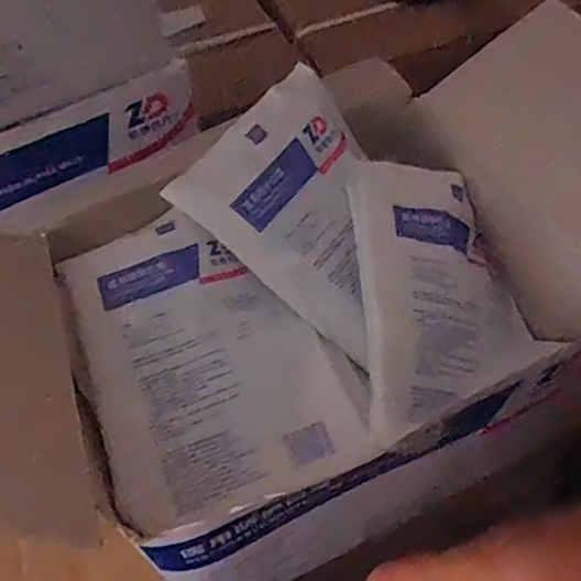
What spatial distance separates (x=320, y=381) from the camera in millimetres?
338

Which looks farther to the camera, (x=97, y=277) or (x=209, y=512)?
(x=97, y=277)

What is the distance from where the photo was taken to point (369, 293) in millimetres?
337

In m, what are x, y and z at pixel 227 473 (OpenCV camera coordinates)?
(-0.032, 0.094, 0.317)

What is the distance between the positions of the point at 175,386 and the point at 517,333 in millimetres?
213

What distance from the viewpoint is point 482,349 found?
14.09 inches

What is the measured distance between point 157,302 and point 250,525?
13.4 cm

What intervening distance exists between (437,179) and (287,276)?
0.118 m

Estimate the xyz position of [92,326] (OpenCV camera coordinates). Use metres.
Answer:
(-0.109, 0.020, 0.344)

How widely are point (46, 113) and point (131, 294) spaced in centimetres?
15.9

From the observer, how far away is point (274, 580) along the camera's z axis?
38.3 centimetres

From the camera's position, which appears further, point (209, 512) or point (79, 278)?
point (79, 278)

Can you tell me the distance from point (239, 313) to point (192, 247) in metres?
0.051

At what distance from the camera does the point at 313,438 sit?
1.062 ft

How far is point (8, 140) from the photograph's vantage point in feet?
1.370

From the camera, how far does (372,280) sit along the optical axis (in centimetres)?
34.0

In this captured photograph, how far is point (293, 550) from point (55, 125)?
12.77 inches

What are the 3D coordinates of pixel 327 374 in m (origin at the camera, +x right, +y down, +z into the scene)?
(0.020, 0.046, 0.340)

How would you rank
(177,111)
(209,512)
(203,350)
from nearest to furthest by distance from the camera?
(209,512), (203,350), (177,111)

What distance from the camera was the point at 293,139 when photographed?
14.64 inches

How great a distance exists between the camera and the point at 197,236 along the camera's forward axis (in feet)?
1.215

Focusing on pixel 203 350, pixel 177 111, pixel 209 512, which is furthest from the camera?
pixel 177 111

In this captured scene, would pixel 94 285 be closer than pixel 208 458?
No
